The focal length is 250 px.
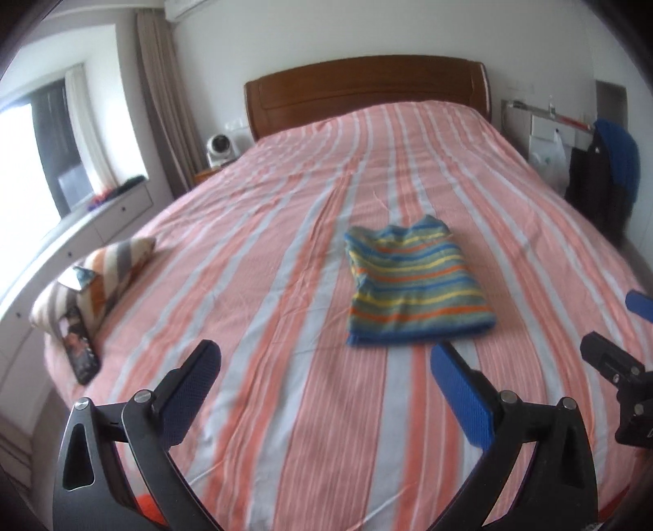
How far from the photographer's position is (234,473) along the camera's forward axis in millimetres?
180

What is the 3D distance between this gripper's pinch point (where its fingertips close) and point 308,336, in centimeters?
18.2

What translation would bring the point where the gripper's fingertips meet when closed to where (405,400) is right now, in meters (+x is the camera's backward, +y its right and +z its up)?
(-0.087, 0.081, -0.094)

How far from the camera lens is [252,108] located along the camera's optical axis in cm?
162.4

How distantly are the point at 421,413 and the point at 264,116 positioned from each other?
2.048m

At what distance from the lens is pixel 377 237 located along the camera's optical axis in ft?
1.458

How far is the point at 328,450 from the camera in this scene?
0.193 metres

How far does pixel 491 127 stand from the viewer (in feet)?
3.538

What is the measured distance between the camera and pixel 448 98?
126.2 cm

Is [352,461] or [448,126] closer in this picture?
[352,461]

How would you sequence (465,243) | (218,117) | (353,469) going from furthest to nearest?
(218,117) → (465,243) → (353,469)

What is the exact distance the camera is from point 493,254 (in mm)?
367

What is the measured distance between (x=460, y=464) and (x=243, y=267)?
0.443 m

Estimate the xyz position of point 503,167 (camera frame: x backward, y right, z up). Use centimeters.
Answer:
(-72.4, 68.2, 39.7)

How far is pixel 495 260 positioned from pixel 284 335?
0.356 meters

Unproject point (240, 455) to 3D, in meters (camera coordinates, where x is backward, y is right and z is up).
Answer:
(-0.195, -0.086, -0.187)

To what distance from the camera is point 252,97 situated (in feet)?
5.165

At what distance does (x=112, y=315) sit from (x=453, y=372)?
0.603 m

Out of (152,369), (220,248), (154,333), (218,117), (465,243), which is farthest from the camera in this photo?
(218,117)

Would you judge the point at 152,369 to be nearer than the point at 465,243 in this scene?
Yes

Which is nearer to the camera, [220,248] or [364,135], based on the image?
[220,248]

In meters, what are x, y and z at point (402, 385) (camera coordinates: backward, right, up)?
(-0.232, 0.080, -0.118)

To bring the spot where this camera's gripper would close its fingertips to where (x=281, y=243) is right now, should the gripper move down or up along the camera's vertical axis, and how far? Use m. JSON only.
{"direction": "up", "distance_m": 0.088}

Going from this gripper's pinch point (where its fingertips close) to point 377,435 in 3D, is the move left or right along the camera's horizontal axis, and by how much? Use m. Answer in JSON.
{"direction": "right", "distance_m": 0.050}

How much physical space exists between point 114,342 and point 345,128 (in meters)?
1.538

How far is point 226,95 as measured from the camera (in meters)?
1.673

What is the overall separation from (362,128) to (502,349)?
55.73 inches
